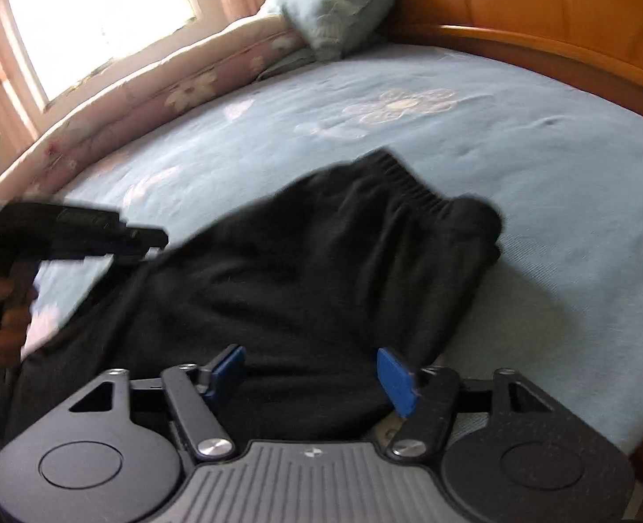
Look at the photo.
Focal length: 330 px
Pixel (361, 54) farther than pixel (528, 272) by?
Something like 593 mm.
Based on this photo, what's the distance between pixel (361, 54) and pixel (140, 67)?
That's roughly 2001 mm.
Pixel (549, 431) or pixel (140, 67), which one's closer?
The closer one is pixel (549, 431).
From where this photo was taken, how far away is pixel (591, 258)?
About 158 mm from the camera.
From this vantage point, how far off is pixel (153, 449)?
Roughly 50 mm.
